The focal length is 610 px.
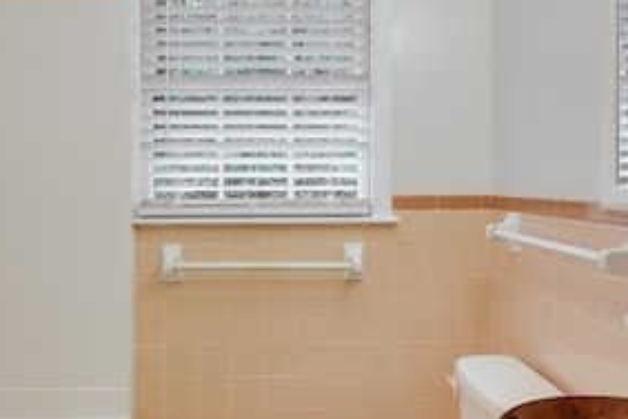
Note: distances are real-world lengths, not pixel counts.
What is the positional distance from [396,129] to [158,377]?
117 cm

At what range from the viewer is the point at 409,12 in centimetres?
211

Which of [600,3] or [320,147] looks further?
[320,147]

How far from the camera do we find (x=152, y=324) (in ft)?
6.67

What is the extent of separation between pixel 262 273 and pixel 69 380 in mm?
743

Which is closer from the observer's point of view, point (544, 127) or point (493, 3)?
point (544, 127)

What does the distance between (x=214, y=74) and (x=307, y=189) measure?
1.72 feet

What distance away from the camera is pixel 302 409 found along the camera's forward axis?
2085 millimetres

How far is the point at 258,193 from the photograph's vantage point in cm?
215

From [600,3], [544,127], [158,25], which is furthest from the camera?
[158,25]

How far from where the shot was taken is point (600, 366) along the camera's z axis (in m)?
1.49

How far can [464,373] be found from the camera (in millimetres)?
1743

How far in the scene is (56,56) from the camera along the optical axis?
198 cm

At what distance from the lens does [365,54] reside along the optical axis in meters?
2.17

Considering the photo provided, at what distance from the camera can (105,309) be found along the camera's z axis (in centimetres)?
201

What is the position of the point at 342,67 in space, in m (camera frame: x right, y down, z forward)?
(0.10, -0.50, 2.17)

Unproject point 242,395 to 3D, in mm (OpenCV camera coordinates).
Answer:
(-248, 634, 2062)

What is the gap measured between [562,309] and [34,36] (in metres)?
1.82

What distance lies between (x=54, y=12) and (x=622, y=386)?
1.95 meters

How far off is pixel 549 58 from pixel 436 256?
732mm

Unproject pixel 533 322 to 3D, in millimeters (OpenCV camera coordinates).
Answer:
(633, 330, 1827)

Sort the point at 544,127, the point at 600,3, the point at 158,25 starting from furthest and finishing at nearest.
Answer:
the point at 158,25, the point at 544,127, the point at 600,3
